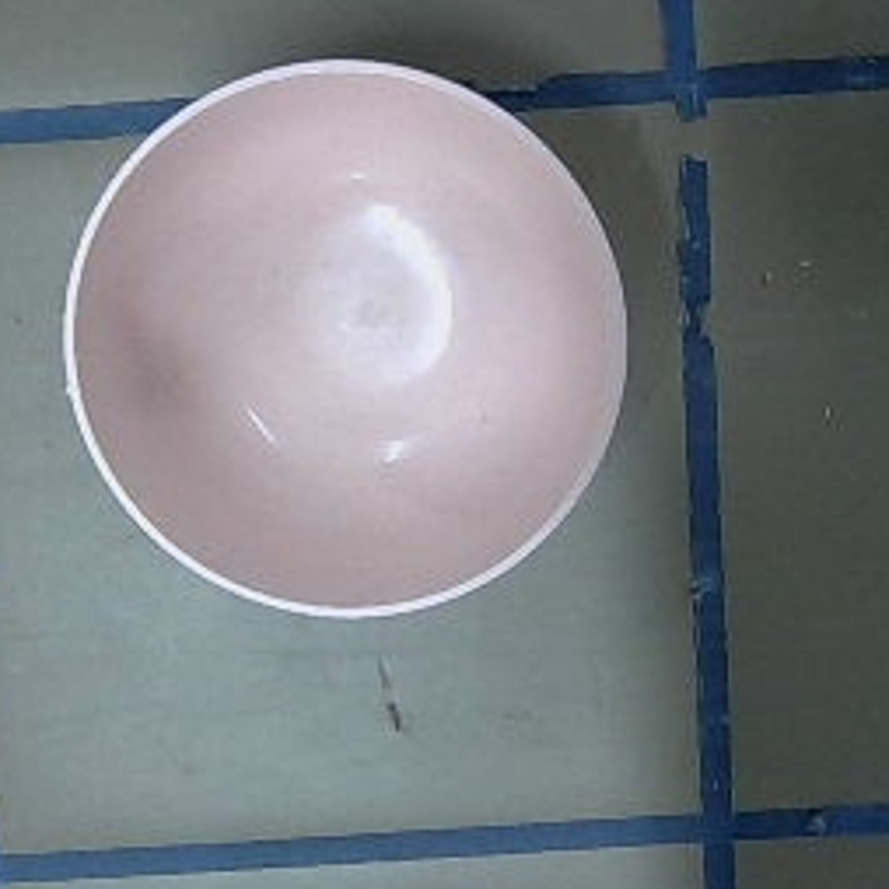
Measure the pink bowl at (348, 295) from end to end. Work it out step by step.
True size ≈ 15.0 cm
Opposite edges: (64, 337), (624, 337)
Size in pixels = 624 − 64 = 560 px
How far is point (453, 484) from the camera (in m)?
0.48
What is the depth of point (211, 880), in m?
0.53
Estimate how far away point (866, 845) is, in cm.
52.4
